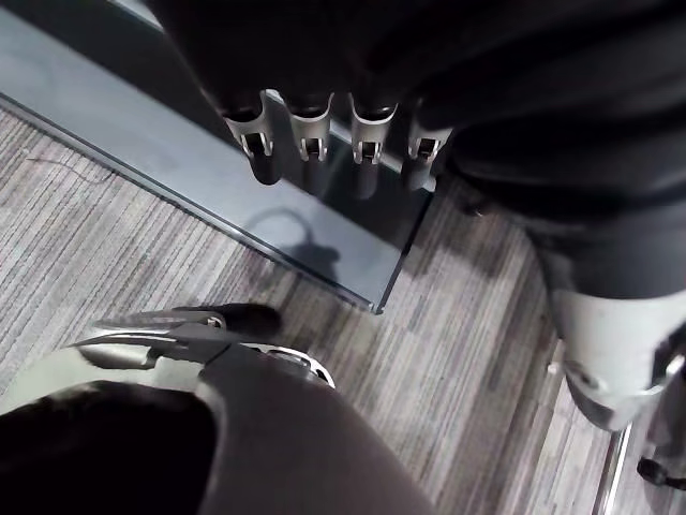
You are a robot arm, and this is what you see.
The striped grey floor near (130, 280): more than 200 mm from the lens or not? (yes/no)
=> yes
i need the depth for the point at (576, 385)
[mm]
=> approximately 112 mm
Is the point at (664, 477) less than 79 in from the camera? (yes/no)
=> yes
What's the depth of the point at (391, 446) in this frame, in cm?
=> approximately 62.3 cm
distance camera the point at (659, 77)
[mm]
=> approximately 48 mm
